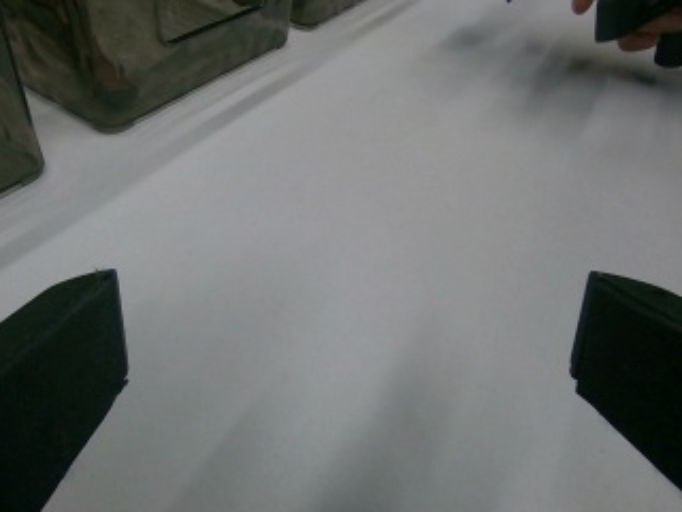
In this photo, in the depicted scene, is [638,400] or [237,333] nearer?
[638,400]

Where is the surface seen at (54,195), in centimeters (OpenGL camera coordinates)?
(-11.7, 2.5, -18.0)

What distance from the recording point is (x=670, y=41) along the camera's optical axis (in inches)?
12.70

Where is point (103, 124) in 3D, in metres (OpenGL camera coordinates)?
(-0.109, 0.060, -0.204)

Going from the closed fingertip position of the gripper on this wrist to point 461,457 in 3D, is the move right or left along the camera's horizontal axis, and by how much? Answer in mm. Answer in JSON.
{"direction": "right", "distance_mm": 36}

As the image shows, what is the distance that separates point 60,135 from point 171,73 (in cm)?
5.9

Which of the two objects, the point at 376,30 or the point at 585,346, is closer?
the point at 585,346

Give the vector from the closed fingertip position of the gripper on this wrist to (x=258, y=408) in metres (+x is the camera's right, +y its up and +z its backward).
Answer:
(-0.027, -0.040, -0.027)

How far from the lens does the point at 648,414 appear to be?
7.7 cm

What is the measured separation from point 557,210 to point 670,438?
0.185 metres

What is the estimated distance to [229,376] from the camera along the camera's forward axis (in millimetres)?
146

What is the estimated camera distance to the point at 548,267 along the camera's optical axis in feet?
0.692

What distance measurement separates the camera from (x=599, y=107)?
13.11 inches

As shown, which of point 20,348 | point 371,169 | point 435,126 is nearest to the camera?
point 20,348

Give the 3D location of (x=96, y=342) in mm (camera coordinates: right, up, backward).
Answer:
(-40, -14, -73)

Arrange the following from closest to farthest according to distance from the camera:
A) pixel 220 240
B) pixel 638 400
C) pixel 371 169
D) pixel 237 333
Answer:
pixel 638 400
pixel 237 333
pixel 220 240
pixel 371 169

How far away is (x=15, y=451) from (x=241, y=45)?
0.247m

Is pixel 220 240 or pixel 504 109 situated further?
pixel 504 109

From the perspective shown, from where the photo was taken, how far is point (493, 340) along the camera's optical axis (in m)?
0.178

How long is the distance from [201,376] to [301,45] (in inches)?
9.85

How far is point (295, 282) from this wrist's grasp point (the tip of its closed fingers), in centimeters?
6.5

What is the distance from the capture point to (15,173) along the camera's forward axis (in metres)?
0.171

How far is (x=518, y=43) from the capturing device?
390 mm

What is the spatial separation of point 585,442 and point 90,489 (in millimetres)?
151

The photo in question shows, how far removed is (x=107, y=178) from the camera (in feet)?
0.633

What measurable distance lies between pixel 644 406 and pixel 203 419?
110mm

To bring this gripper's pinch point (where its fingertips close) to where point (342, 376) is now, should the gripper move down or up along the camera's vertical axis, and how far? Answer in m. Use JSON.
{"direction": "down", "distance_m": 0.032}
